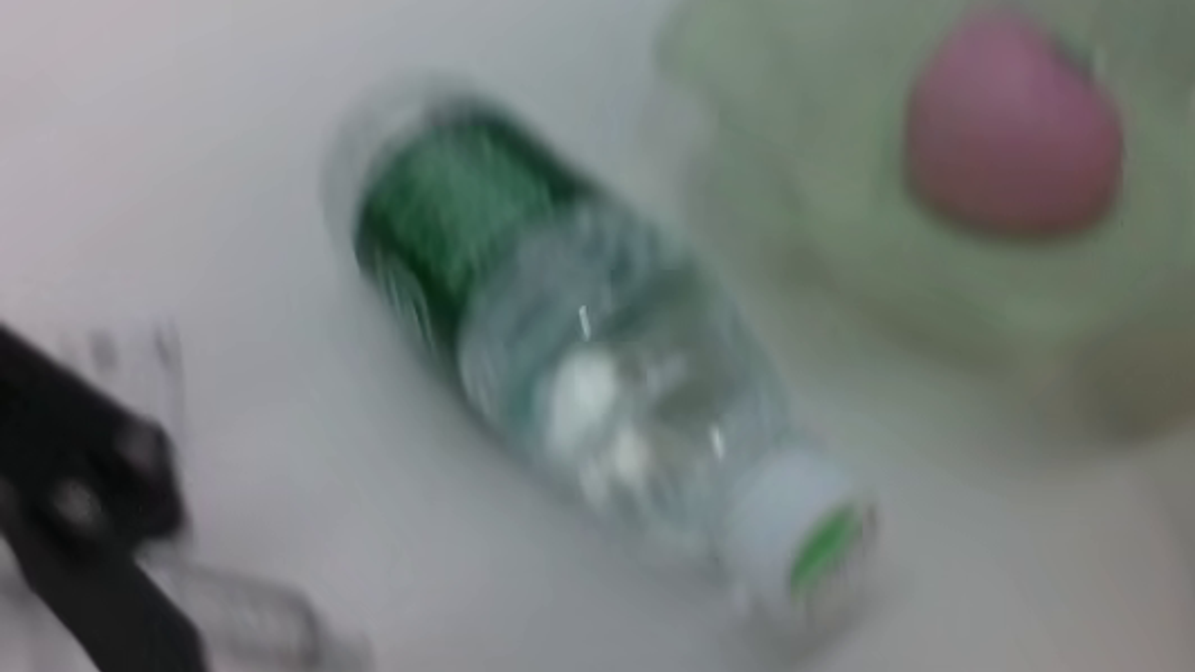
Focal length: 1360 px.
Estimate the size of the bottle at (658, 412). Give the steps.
True size ≈ 17.6 cm
Edges: (358, 111), (847, 601)
Size in the image = √((847 − 358)² + (601 − 111)²) = 692 px
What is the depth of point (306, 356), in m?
0.37
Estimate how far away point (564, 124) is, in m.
0.46
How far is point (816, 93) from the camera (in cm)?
42.9
